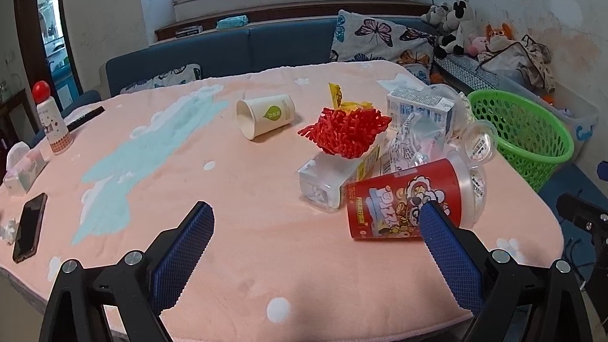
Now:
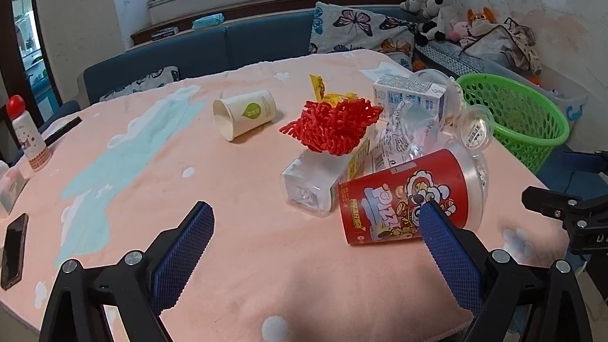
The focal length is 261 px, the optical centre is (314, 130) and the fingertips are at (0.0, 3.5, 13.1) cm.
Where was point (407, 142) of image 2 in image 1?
[413, 151]
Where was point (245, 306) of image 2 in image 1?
[253, 287]
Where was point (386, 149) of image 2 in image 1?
[394, 156]
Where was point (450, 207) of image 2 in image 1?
[445, 210]
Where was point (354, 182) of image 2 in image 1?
[361, 182]
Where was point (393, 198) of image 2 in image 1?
[394, 198]
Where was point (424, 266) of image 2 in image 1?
[422, 264]
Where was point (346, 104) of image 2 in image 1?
[358, 113]
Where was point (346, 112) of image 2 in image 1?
[358, 120]
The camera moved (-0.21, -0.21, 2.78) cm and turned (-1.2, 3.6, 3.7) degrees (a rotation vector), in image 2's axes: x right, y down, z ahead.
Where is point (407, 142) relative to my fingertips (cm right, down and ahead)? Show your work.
Match in image 1: (413, 151)
Lens distortion: too large to triangulate
Depth ~ 28.5 cm
Right of the camera ~ 10.6 cm
Down from the camera ~ 1.4 cm
Offset = (right, down, depth) - fingertips = (10.6, 1.4, 28.5) - (0.0, 3.5, 13.1) = (10.6, -2.1, 15.4) cm
Between the fingers? no
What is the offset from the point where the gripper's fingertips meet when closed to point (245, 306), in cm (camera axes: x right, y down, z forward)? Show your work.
Match in image 1: (253, 287)
Lens distortion: too large to triangulate
Depth ~ 17.4 cm
Right of the camera ~ -5.7 cm
Down from the camera ~ 14.5 cm
Offset = (right, down, depth) - fingertips = (-5.7, 14.5, 17.4) - (0.0, 3.5, 13.1) = (-5.7, 11.0, 4.3) cm
Between the fingers? no
